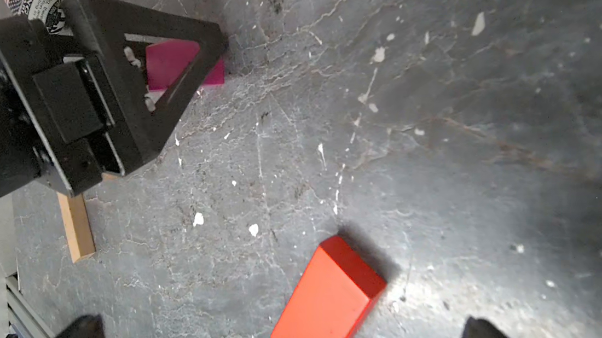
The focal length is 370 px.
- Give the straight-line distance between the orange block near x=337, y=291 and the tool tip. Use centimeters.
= 6.3
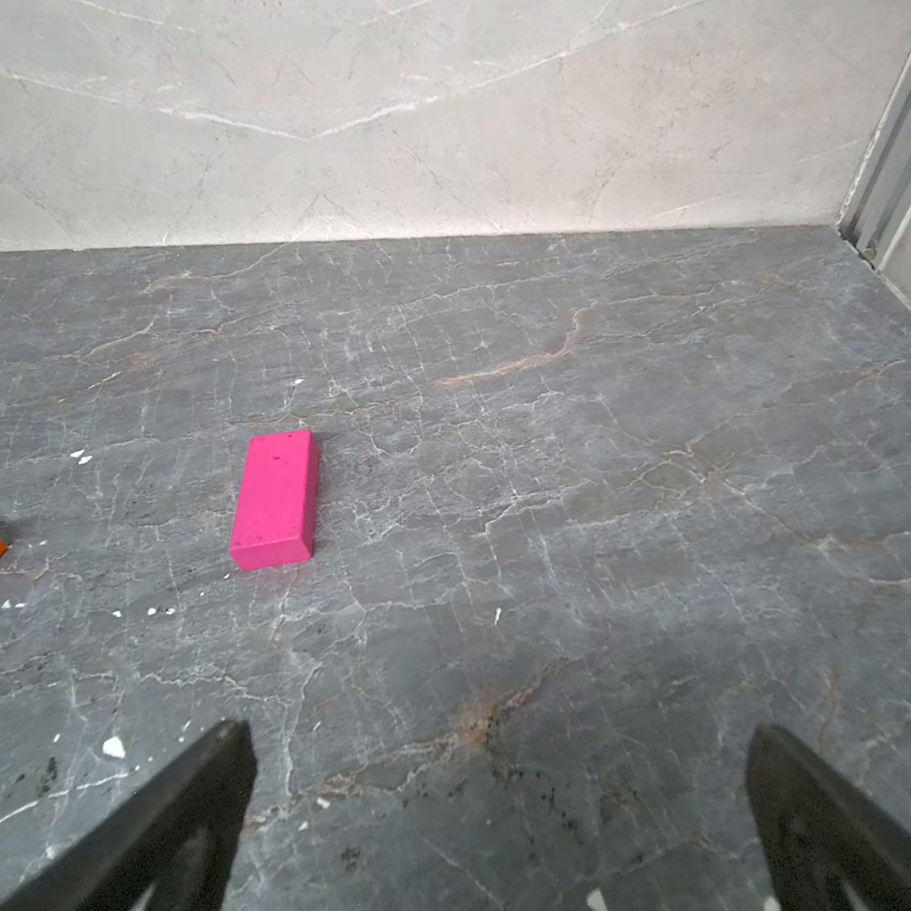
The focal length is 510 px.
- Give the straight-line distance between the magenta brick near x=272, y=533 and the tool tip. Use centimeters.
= 14.7
